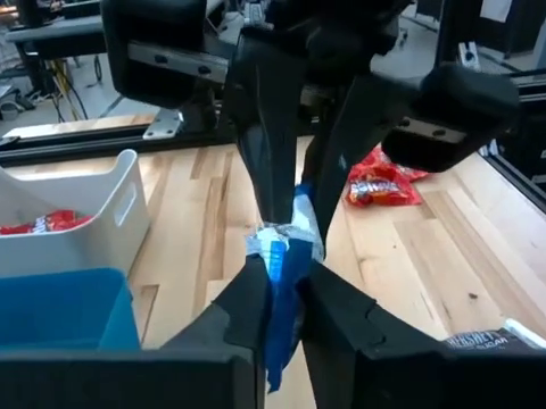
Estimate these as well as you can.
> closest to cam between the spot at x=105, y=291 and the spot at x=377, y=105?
spot at x=377, y=105
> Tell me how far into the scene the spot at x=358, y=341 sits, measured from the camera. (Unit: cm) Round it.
6
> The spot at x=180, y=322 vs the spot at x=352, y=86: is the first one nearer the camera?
no
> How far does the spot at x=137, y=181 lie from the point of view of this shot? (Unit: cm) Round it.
36
